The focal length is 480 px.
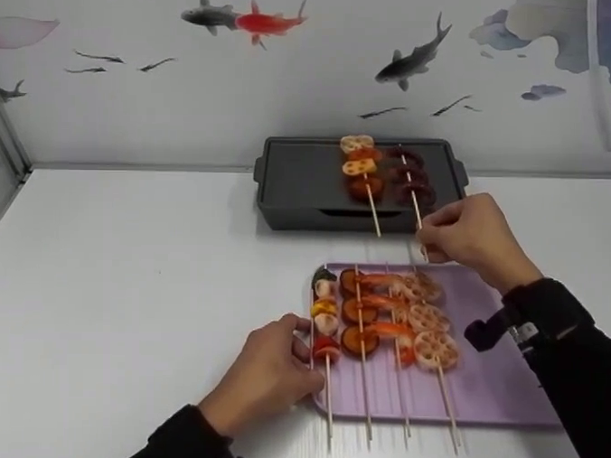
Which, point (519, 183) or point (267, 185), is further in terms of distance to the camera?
point (519, 183)

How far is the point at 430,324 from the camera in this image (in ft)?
2.073

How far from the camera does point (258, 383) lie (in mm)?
482

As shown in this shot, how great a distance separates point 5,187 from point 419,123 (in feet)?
2.585

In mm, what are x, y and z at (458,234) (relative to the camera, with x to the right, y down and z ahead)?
(175, 5, 564)

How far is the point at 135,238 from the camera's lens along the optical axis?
0.742 metres

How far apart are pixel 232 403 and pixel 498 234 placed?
336 millimetres

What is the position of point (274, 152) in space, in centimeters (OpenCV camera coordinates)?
(-5.3, -13.0, 79.9)

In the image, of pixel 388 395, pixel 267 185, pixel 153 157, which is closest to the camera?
pixel 388 395

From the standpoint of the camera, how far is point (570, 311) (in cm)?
48.8

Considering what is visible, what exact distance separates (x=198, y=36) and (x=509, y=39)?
0.480 metres

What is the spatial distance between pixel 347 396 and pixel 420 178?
0.329m

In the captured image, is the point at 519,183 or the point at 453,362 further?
the point at 519,183

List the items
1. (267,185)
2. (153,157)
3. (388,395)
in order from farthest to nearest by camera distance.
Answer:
(153,157) > (267,185) > (388,395)

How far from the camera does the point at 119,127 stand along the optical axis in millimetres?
846

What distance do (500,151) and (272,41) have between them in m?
0.450

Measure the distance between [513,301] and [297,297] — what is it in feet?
0.921

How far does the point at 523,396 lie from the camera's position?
591mm

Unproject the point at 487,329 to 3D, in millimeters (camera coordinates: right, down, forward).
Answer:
(196, 108, 541)

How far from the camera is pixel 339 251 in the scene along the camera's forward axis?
0.745m

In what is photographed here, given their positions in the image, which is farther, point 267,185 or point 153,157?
point 153,157

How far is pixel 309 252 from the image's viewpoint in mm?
740

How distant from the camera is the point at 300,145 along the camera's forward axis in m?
0.818
